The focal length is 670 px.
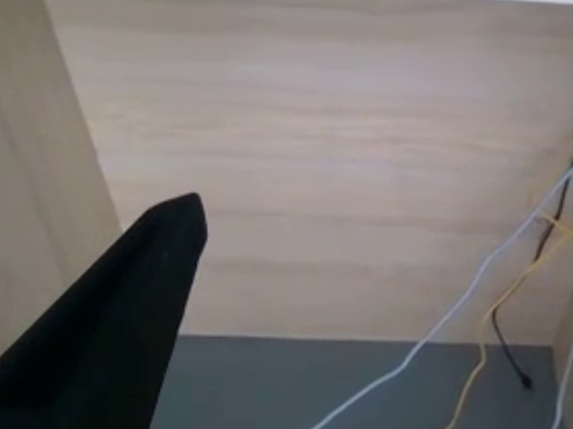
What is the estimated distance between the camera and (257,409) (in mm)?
1251

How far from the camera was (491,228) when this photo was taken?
1073mm

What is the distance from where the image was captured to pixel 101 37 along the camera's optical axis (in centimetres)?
94.1

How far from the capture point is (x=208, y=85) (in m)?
0.967

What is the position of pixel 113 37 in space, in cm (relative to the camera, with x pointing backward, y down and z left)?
(-93.9, -22.0, 20.8)

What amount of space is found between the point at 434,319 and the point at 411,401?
0.155 metres

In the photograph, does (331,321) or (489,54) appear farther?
(331,321)

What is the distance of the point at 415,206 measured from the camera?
41.90 inches

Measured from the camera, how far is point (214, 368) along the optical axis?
1.317 meters

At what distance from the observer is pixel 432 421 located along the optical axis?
118.6 centimetres

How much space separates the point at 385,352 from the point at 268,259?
0.979 ft

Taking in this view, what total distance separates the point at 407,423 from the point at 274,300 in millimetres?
325

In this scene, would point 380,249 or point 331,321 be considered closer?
point 380,249

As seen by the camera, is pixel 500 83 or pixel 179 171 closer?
pixel 500 83

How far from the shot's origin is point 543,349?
4.103 feet

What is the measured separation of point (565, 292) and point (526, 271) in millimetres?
89

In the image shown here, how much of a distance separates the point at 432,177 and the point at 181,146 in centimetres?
36.7

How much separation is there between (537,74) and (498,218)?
26.5cm

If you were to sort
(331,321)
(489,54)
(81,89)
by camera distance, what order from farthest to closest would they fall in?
(331,321)
(81,89)
(489,54)

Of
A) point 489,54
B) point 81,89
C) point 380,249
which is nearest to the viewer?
point 489,54

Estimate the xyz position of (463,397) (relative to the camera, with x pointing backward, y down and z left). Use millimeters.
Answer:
(-1208, 337, -323)

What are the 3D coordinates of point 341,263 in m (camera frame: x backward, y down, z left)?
(-1.179, 0.088, -0.100)

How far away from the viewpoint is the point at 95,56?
960 millimetres
